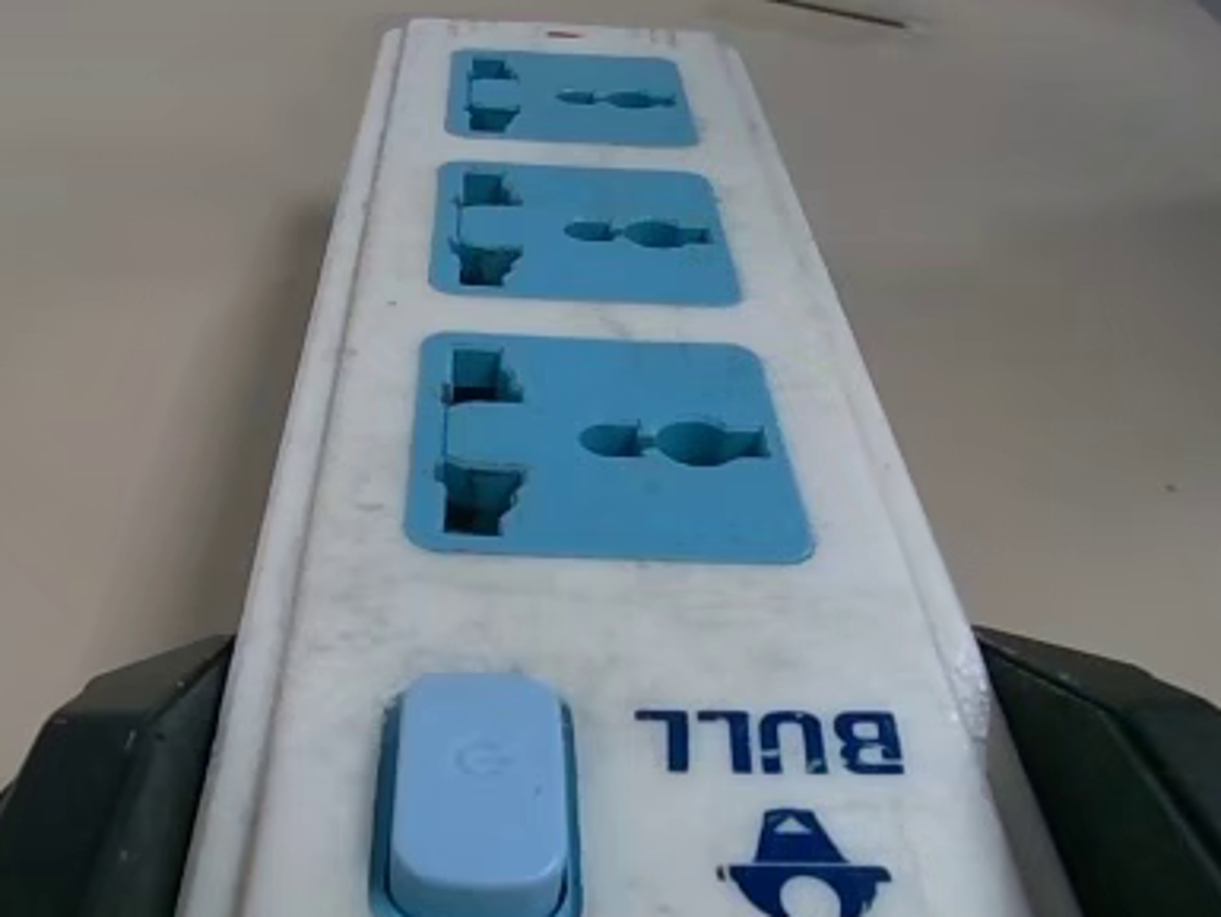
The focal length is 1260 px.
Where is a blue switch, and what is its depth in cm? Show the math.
Location: (477, 832)
Edges: (382, 805), (572, 805)
Size in the image = 572 − 382 = 190 px
Physical size ≈ 1.1 cm
Depth = focal length × physical size / size in the image = 1260 × 1.1 / 190 = 7.3 cm
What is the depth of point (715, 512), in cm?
10.2
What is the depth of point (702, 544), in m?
0.099
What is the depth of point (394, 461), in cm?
10.6
